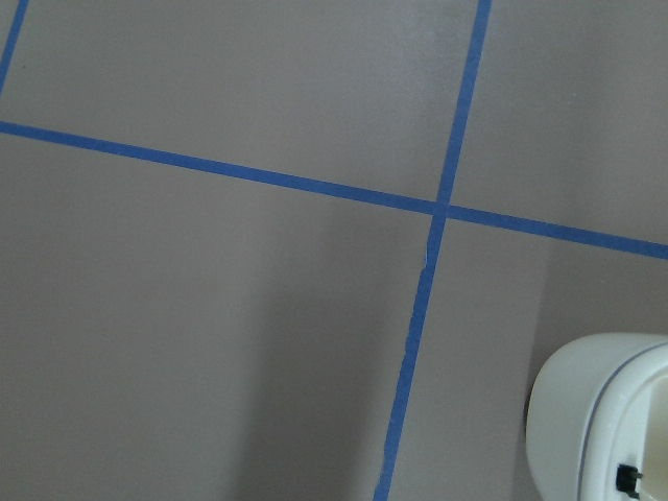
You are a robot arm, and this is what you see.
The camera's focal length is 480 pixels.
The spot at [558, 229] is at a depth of 348 mm.
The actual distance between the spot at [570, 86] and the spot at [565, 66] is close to 16 mm.
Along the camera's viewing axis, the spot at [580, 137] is 353 mm out.
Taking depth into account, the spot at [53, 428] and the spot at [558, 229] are 418 mm apart.
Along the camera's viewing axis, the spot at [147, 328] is 382 mm out.
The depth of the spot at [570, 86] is 358 mm.
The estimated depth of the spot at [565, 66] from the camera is 360 mm.
